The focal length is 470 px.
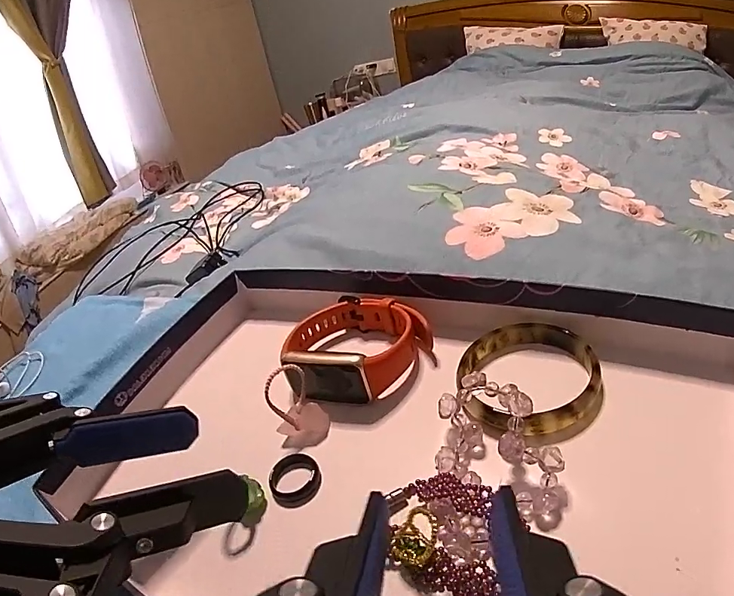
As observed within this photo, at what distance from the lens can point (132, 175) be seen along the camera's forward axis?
2443mm

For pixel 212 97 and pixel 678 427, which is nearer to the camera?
pixel 678 427

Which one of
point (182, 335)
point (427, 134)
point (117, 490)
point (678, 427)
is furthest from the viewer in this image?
point (427, 134)

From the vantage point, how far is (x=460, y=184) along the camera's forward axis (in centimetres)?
52.6

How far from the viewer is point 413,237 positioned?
0.461m

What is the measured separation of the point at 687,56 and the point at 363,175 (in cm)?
146.8

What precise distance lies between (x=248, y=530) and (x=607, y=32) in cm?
204.0

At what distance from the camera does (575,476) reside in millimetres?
143

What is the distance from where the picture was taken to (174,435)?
16.8cm

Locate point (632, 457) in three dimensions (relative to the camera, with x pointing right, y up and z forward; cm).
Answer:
(9.7, -5.6, 14.1)

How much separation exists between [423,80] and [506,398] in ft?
5.643

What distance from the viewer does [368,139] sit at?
3.183 ft

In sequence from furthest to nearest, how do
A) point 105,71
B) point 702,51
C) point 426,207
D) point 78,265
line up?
point 105,71, point 78,265, point 702,51, point 426,207

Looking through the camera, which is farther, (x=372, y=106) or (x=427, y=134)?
(x=372, y=106)

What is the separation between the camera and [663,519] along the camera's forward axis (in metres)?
0.117

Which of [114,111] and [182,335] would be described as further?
[114,111]

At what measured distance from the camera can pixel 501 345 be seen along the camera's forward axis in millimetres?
205

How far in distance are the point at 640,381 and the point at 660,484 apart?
0.174ft

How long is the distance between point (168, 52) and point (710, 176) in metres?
2.508

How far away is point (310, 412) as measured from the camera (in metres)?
0.197

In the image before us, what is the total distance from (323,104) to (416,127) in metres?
1.726

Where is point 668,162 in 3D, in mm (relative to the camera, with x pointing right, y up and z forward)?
(496, 262, 653)

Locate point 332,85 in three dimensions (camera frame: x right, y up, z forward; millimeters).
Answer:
(-230, 1227, 2464)
